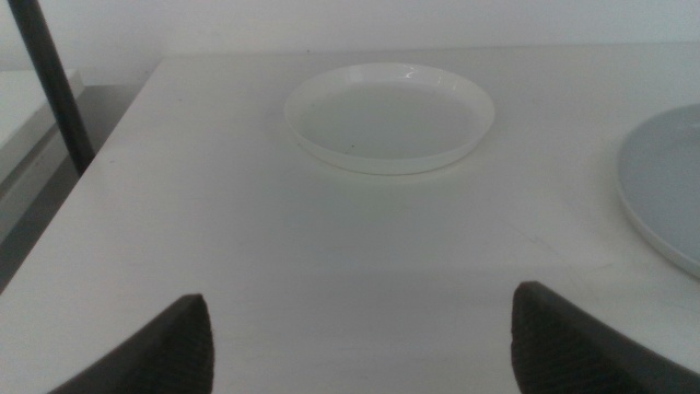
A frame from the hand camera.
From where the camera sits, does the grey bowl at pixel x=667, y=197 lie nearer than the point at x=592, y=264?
no

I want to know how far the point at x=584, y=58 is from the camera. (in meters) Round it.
roughly 0.57 meters

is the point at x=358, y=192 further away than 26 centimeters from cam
yes

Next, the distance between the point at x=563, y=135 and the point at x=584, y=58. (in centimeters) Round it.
roughly 19 centimeters

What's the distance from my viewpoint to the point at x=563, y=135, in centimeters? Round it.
roughly 43 centimeters

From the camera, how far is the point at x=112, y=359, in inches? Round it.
roughly 3 inches

